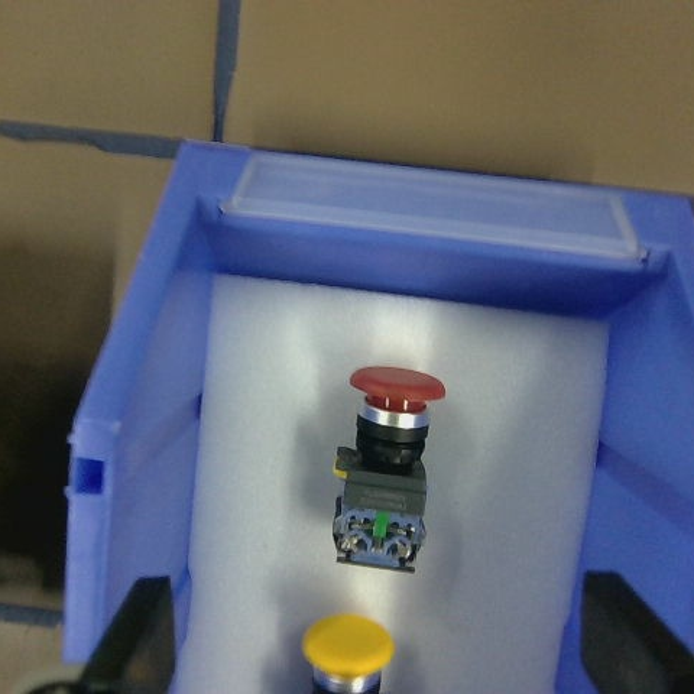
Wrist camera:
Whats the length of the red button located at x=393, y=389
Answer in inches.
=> 1.4
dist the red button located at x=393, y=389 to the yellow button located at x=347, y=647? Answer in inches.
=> 4.4
